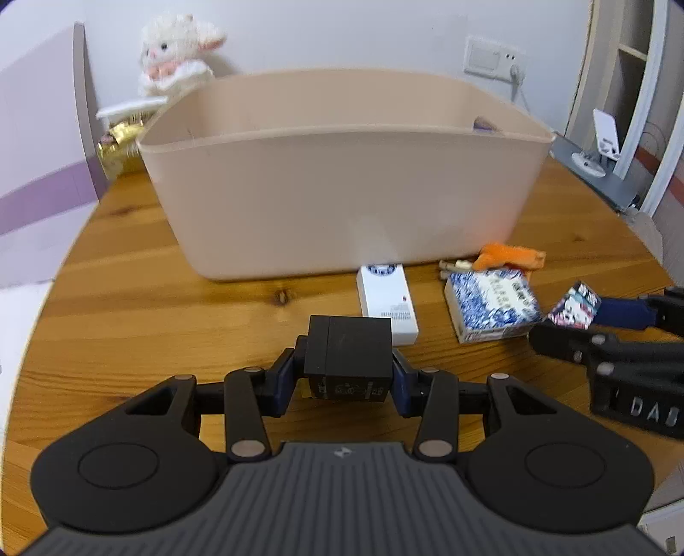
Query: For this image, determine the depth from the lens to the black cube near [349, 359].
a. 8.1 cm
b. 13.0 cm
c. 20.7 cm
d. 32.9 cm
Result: b
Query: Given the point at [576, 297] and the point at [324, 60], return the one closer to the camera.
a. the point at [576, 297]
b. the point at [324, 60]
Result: a
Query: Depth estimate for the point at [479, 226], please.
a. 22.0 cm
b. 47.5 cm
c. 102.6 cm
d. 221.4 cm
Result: a
